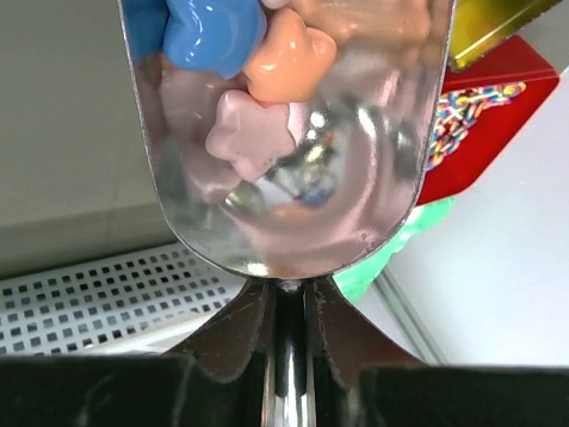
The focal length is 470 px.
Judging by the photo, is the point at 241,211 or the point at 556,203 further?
the point at 556,203

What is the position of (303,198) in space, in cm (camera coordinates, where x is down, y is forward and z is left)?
(-0.4, 11.9, -0.5)

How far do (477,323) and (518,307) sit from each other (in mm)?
82

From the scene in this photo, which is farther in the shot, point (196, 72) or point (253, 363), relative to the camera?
point (196, 72)

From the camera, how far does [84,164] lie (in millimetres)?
329

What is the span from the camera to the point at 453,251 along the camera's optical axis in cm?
74.4

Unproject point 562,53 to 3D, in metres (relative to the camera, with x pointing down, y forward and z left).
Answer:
(-0.185, 0.516, -0.321)

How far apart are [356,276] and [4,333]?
1.610 ft

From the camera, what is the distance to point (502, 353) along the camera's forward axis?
0.698 m

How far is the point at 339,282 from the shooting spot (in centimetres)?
71.2

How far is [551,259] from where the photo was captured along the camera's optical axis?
2.006 feet

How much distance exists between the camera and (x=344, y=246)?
11.9 centimetres

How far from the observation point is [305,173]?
0.118 m

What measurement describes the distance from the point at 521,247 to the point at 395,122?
623 millimetres

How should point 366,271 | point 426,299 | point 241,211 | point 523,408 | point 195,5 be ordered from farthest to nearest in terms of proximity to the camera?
point 426,299
point 366,271
point 241,211
point 195,5
point 523,408

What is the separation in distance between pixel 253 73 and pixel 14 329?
32.7cm

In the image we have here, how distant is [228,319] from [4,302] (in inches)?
13.36

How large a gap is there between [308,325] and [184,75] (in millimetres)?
61

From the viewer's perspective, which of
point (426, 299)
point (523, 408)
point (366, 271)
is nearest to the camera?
point (523, 408)

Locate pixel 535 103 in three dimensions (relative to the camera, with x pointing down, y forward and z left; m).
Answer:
(-0.113, 0.460, -0.256)

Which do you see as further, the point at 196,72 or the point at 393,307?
the point at 393,307

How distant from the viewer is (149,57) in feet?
0.325

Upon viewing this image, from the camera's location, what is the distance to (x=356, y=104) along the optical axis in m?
0.112
